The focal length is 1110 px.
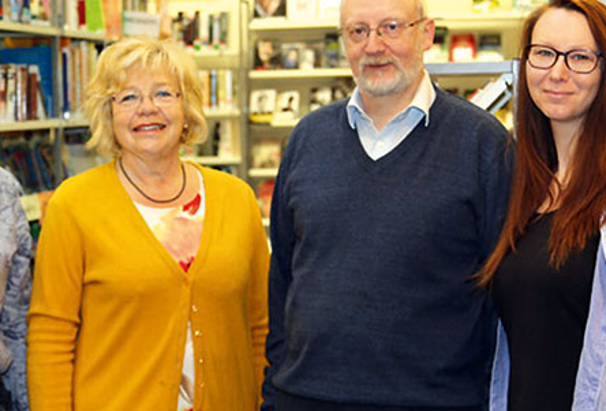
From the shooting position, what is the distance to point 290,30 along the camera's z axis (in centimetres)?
864

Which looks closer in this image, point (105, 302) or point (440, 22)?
point (105, 302)

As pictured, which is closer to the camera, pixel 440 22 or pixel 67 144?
pixel 67 144

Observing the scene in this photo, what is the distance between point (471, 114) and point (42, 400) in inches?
41.4

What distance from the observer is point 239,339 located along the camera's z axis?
2358mm

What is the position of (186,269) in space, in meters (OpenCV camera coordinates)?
(-0.24, 0.13, 2.28)

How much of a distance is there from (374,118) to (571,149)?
394 mm

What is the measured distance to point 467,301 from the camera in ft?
7.00

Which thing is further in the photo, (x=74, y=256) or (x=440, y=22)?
(x=440, y=22)

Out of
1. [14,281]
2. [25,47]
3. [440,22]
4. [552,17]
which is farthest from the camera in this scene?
[440,22]

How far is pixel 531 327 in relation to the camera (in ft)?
6.46

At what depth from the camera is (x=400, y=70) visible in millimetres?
2191

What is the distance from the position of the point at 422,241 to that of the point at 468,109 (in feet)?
1.01

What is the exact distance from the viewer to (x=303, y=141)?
230cm

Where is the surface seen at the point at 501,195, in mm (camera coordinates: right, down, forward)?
(380, -18, 2146)

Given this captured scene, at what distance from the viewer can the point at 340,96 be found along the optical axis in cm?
840

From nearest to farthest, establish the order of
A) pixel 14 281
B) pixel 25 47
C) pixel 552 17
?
pixel 552 17
pixel 14 281
pixel 25 47

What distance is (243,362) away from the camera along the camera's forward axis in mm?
2371

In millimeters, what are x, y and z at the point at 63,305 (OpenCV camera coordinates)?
(-495, 206, 2264)

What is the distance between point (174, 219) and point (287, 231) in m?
0.24

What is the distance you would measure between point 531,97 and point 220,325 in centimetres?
78

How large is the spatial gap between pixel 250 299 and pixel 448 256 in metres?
0.55

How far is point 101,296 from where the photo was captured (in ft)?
7.38
